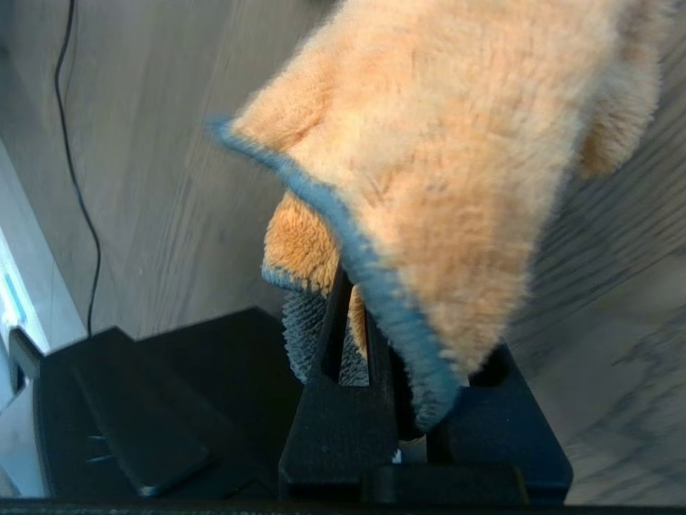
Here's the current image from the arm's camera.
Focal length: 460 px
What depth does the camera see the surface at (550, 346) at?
Roughly 0.281 m
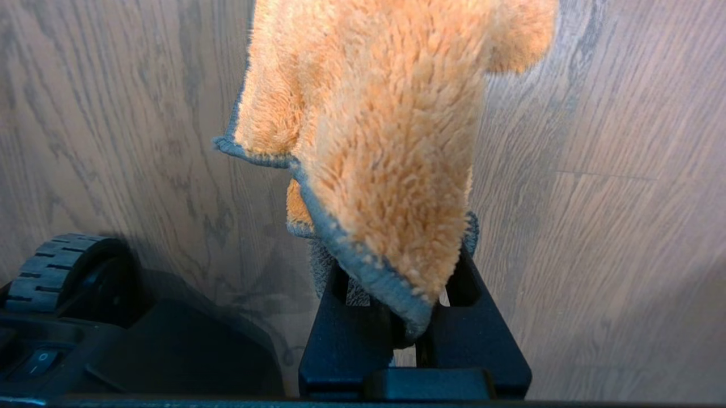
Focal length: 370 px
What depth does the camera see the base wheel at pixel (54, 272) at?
Roughly 0.382 m
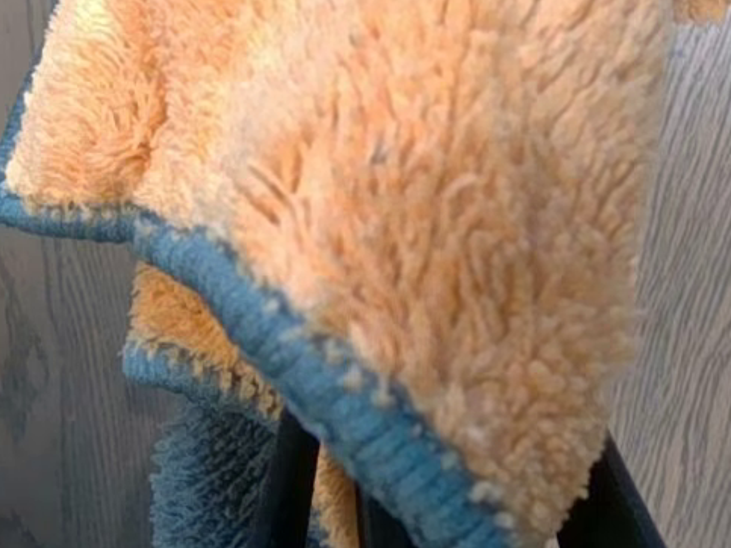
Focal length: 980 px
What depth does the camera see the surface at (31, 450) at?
Roughly 0.483 m
